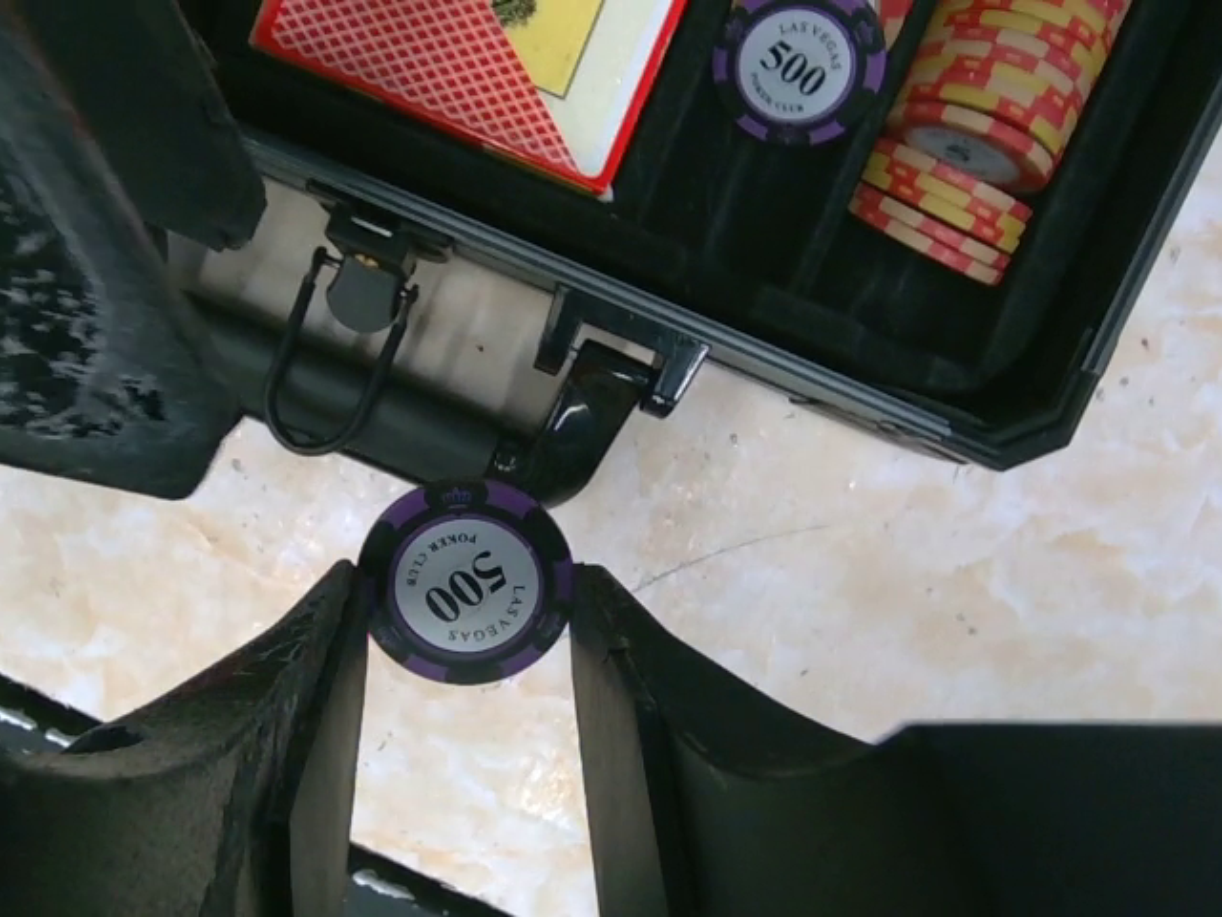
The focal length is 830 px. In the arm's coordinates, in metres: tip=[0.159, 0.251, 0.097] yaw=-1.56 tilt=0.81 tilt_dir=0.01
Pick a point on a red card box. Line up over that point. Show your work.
Red card box: at (472, 50)
Spot straight below the gripper: (479, 578)
Offset right in the image ≈ -0.002 m
Offset up in the image ≈ 0.113 m
Image right, in the arm's axes = (cos(yaw), sin(yaw)) = (cos(-1.56), sin(-1.56)) = (0.011, -1.000)
Image up, in the arm's axes = (-sin(yaw), cos(yaw)) = (1.000, 0.011)
Move = offset right · image right + offset up · image up = -0.002 · (0.011, -1.000) + 0.113 · (1.000, 0.011) = (0.113, 0.003) m
Target = tip + move = (0.159, 0.251) + (0.113, 0.003) = (0.272, 0.254) m
Distance to move = √(0.113² + 0.003²) = 0.113 m
Lined up before the move (within 0.02 m)? 0.113 ≥ 0.02, so no
